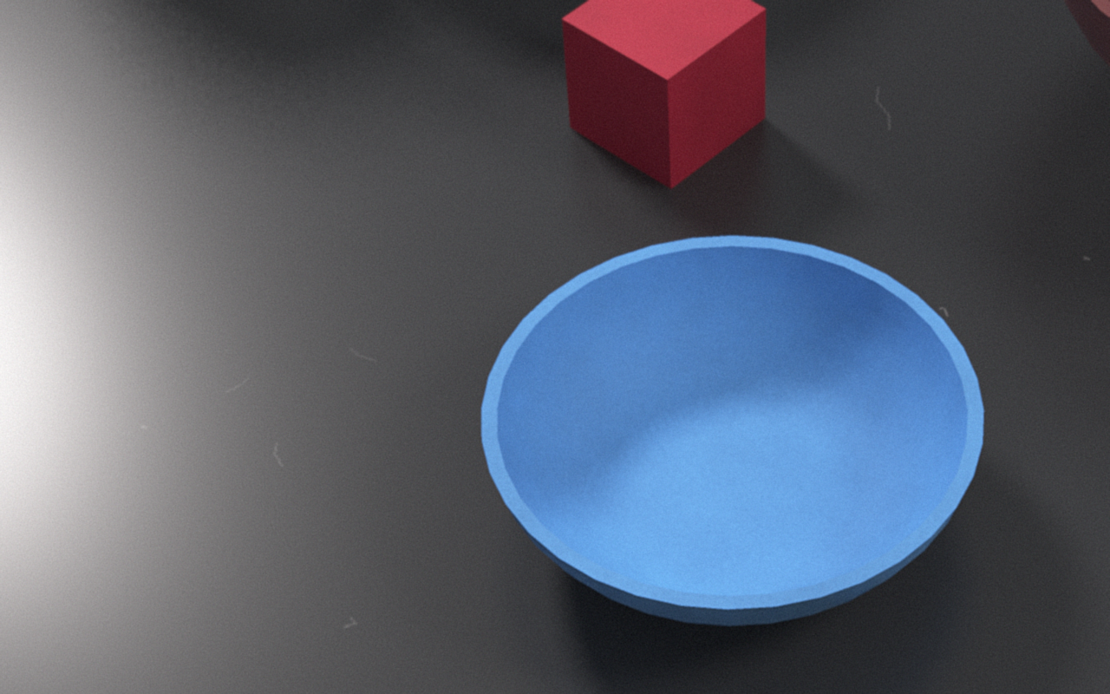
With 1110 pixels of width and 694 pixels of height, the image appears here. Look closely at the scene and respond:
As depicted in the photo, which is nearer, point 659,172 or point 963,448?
point 963,448

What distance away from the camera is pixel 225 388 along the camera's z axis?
20.31 inches

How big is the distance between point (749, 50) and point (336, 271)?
0.104m

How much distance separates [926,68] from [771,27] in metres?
0.040

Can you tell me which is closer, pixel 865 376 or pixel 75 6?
pixel 865 376

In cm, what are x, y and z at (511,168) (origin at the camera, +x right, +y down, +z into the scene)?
(-1.0, -4.1, 55.8)

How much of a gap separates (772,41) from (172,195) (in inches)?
5.78

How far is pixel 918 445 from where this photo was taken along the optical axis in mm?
479

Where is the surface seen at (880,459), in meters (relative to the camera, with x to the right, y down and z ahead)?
(0.065, 0.022, 0.484)

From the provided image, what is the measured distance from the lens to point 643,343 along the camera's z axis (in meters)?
0.503

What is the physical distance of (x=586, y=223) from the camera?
54.4cm

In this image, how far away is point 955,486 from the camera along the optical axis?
0.452m

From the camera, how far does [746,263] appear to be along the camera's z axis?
501 millimetres

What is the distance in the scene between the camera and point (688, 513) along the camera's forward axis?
1.574 ft

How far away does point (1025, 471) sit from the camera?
1.599ft

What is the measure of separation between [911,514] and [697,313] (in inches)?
2.63

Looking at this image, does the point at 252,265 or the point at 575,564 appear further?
the point at 252,265

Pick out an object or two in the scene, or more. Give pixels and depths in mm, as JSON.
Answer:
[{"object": "bowl", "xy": [732, 428], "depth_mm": 494}]
